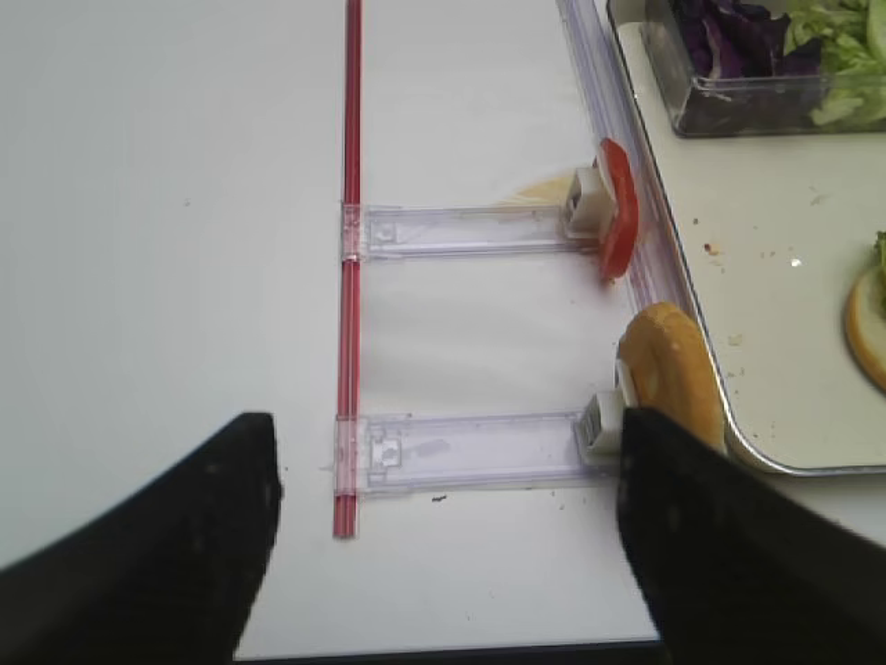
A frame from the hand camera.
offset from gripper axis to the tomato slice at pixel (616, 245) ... right by 9.1 cm, down by 3.2 cm
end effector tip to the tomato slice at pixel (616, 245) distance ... 25.4 cm
